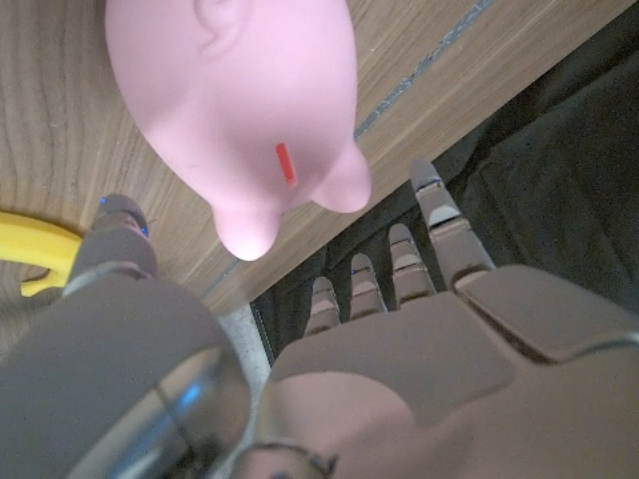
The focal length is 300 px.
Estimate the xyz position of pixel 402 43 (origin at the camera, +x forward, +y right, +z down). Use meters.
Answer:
(0.272, 0.075, -0.163)

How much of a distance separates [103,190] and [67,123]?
0.253 feet

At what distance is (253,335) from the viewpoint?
102.0cm

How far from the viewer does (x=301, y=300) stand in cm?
85.8

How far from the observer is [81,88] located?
0.602ft

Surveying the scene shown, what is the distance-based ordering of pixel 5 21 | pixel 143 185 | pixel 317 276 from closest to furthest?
pixel 5 21 → pixel 143 185 → pixel 317 276

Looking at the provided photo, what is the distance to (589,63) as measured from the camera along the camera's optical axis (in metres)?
0.42

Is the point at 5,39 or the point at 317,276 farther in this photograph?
the point at 317,276

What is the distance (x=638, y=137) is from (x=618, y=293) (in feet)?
0.64

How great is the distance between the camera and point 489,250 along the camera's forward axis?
524mm

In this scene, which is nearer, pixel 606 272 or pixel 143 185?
pixel 143 185

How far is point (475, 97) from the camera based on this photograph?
1.387 ft

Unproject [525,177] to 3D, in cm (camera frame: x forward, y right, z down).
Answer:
(48.2, 33.4, -9.2)

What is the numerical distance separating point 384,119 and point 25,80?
1.051ft

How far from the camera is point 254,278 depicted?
75.0 cm

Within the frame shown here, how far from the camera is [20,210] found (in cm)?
24.2

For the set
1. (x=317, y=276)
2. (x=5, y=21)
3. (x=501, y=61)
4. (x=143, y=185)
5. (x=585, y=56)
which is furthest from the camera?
(x=317, y=276)

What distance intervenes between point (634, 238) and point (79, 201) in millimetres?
657

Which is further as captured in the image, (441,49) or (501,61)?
(501,61)

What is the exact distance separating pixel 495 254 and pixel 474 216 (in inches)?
2.84

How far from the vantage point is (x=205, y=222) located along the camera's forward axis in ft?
1.31

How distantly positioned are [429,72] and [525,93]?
26.1 centimetres

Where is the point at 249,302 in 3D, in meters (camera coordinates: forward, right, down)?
(1.008, -0.239, 0.199)
